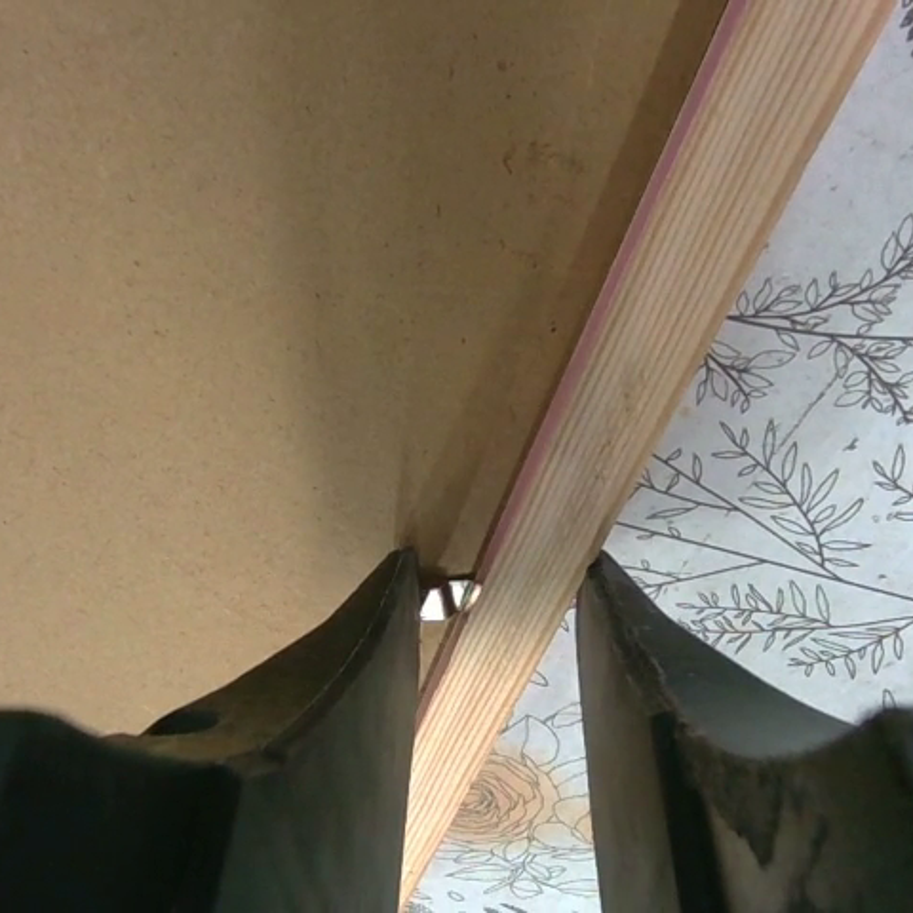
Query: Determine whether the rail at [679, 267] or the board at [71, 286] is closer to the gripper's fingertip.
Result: rail
